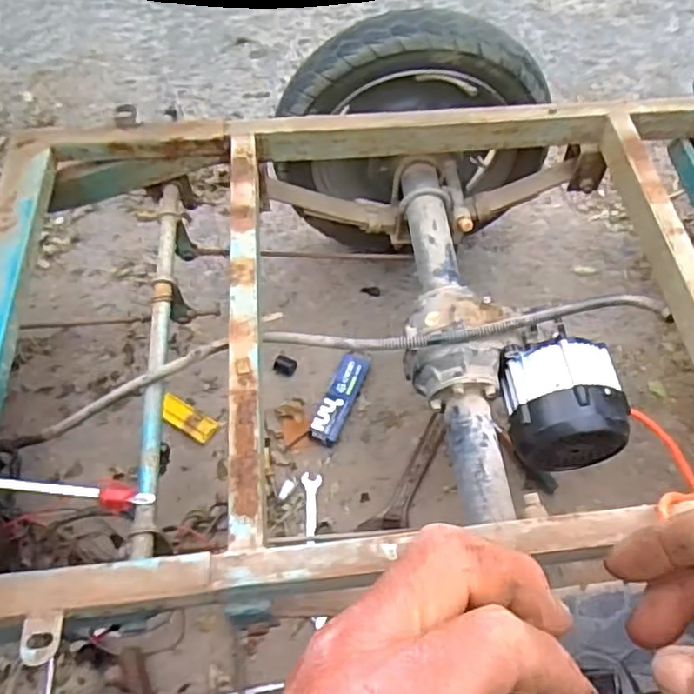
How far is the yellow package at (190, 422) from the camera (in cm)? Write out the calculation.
Opposite edges: (163, 398), (216, 432)
Physical size ~ 9.7 cm
Size in the image = sqrt((216 - 163)**2 + (432 - 398)**2) = 63 px
Focal length ~ 640 px
Depth = focal length * physical size / size in the image = 640 * 9.7 / 63 = 98.5 cm
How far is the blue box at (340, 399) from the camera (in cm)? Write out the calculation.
Opposite edges: (360, 354), (319, 443)
Physical size ~ 15.6 cm
Size in the image = sqrt((360 - 319)**2 + (443 - 354)**2) = 98 px
Depth = focal length * physical size / size in the image = 640 * 15.6 / 98 = 101.9 cm
